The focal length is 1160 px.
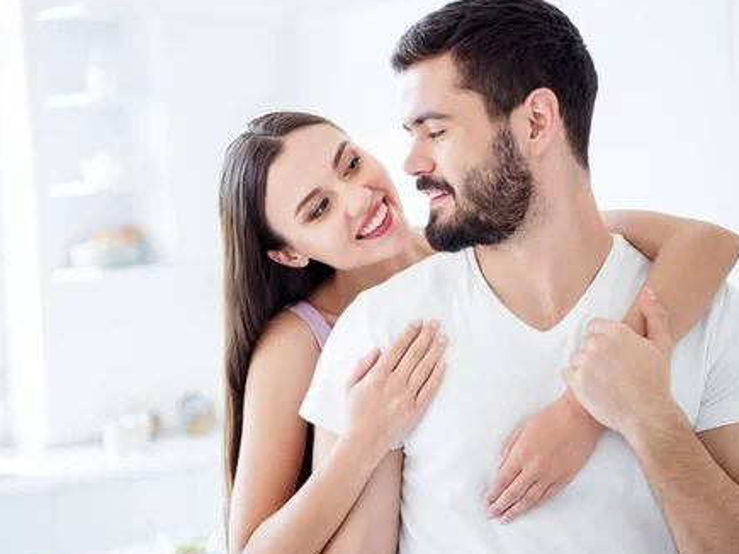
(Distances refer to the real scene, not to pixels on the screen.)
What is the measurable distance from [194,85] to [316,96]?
1.71ft

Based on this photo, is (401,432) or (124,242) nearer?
(401,432)

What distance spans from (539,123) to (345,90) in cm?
310

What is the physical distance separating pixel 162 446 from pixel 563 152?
120 inches

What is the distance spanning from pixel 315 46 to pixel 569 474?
11.7 ft

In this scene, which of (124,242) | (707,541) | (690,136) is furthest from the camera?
(124,242)

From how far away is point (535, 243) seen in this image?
1.58m

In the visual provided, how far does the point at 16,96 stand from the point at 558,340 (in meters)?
3.24

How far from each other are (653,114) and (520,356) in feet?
7.56

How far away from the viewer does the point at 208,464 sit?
164 inches

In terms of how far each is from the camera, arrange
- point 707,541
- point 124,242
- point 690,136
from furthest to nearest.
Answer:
1. point 124,242
2. point 690,136
3. point 707,541

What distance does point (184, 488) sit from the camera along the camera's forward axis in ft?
13.6

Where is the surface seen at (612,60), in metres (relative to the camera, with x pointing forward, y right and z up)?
(3.71, 0.77, 0.69)

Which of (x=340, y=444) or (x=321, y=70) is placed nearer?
(x=340, y=444)

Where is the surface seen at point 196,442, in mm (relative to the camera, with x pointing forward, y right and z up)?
(4373, -656, -627)

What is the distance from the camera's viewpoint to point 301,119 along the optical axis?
6.25ft

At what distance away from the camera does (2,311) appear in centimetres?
446

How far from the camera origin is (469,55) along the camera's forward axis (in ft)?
5.05

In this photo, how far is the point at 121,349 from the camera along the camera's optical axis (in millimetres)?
4472

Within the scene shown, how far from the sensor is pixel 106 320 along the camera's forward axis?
443 cm

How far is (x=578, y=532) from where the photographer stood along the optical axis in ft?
4.76

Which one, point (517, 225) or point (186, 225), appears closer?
point (517, 225)

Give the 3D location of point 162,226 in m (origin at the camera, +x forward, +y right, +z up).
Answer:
(4.54, -0.81, 0.20)
